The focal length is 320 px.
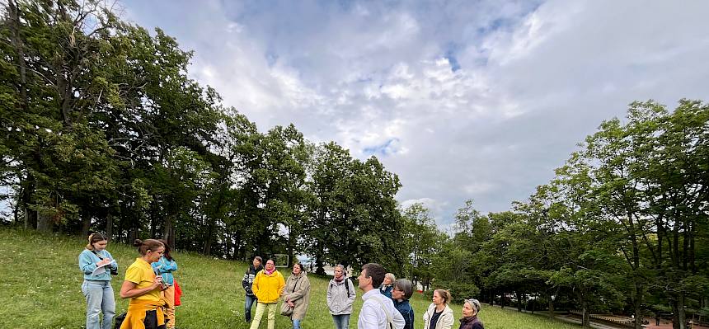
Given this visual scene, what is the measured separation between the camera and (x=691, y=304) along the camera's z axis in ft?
73.8

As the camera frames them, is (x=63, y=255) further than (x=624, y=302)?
No

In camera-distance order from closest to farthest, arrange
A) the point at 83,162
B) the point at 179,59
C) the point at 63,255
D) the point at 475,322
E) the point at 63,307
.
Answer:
the point at 475,322 → the point at 63,307 → the point at 63,255 → the point at 83,162 → the point at 179,59

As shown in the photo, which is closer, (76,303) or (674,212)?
(76,303)

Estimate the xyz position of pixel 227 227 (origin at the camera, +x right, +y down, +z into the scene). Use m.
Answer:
(-11.59, 5.70, 29.45)

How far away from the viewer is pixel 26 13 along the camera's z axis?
55.8 ft

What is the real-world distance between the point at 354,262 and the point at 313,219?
5.65m

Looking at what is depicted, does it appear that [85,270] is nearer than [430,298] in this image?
Yes

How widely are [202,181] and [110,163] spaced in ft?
22.8

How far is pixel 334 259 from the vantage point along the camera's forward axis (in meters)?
29.7

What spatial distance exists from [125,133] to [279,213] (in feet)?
42.9

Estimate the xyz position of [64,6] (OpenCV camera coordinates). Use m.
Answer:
(-15.70, -8.57, 17.53)

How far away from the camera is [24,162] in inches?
670

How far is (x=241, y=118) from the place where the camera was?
2955 centimetres

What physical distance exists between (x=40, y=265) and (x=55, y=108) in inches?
402

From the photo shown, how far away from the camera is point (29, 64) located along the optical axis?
58.9ft

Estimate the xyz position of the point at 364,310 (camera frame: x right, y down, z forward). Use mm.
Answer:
(105, 1487, 3299)

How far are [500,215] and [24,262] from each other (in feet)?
133

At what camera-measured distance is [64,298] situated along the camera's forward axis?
8844 millimetres

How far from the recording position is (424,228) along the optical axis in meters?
42.4

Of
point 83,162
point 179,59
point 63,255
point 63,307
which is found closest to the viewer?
point 63,307

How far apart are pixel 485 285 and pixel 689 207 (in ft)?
79.6

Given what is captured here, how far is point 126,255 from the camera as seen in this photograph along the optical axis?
17516 millimetres
